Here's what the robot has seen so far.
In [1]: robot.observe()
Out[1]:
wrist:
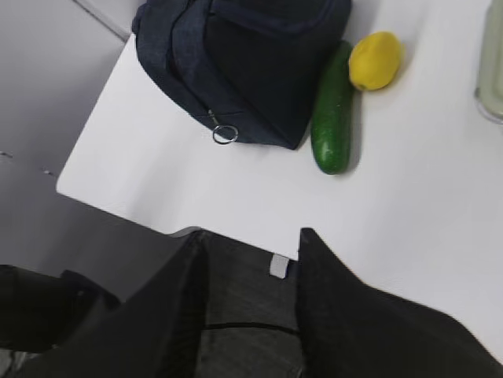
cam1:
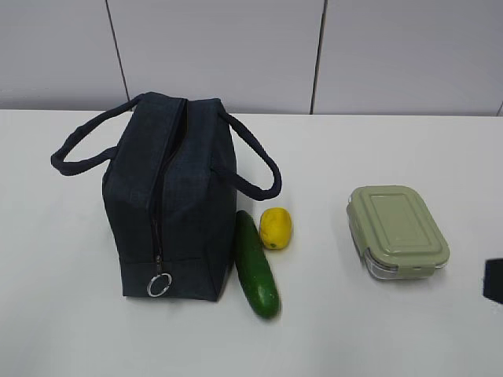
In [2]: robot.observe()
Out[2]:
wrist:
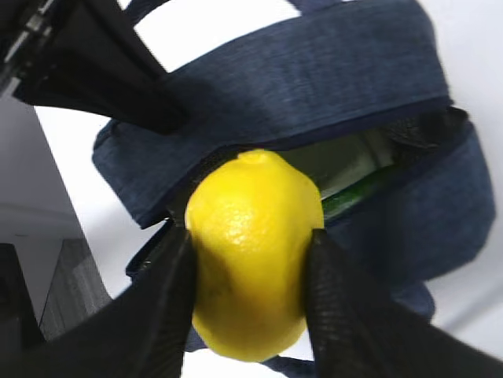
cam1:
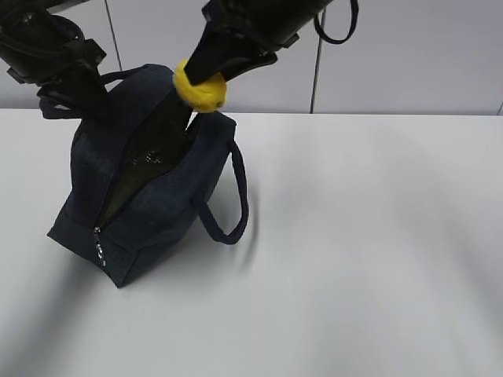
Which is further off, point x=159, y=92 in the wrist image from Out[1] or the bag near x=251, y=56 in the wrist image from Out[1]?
Point x=159, y=92 in the wrist image from Out[1] is further.
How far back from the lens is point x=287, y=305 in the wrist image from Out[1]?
It's roughly 130.9 centimetres from the lens.
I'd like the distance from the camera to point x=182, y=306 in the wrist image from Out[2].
9.5 centimetres or so.
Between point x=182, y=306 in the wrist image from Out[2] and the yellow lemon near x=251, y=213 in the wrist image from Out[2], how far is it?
It's about 3.0 centimetres.
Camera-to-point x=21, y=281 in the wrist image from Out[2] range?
It's 52.8 centimetres away.
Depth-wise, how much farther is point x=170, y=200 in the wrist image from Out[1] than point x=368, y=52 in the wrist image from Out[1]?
Around 16.5 centimetres deeper.
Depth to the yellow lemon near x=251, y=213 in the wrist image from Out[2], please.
Around 10.8 centimetres.
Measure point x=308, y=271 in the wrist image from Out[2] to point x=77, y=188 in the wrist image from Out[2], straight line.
Close to 50.3 centimetres.
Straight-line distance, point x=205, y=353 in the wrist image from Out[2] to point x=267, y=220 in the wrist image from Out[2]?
approx 33.3 centimetres
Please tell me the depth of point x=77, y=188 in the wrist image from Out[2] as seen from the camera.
I'd say 53.9 centimetres.
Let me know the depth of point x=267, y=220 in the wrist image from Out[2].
Approximately 10.7 centimetres.
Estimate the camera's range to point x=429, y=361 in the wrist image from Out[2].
5.9 centimetres.
